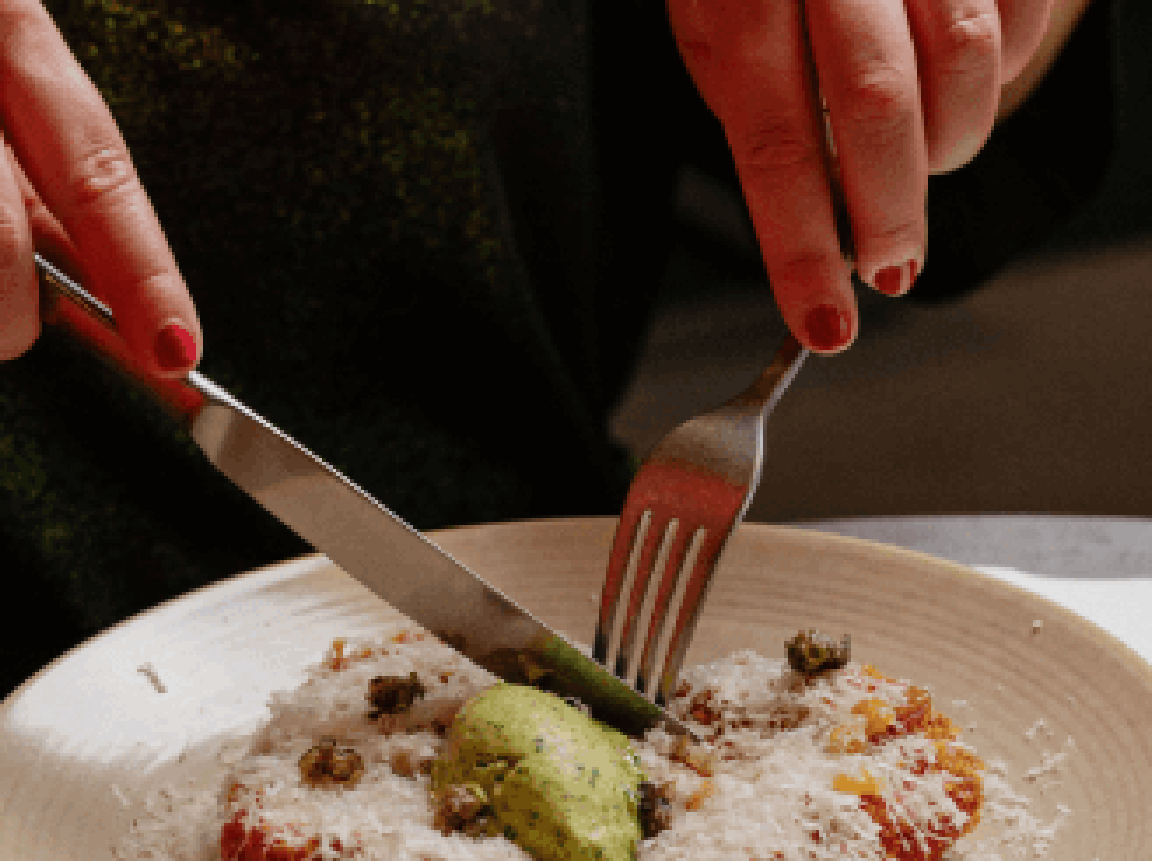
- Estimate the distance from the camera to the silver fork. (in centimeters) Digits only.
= 64.3
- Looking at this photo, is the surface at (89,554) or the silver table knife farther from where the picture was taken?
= surface at (89,554)
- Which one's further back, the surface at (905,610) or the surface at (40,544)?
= surface at (40,544)
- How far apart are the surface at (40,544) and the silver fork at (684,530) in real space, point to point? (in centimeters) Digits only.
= 24.8
